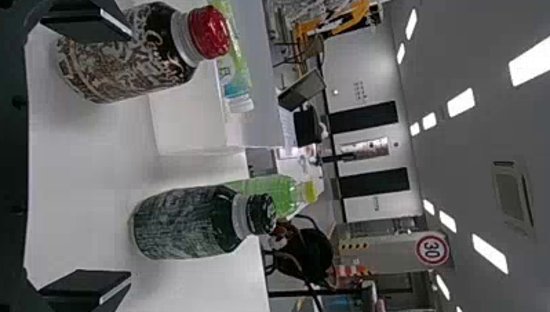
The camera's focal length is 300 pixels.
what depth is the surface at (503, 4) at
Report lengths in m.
3.193
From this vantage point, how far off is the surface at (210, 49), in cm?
23.0
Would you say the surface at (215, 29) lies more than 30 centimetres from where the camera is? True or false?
False.
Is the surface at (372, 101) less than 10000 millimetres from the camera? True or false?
True.
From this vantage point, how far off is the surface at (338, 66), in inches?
328.0
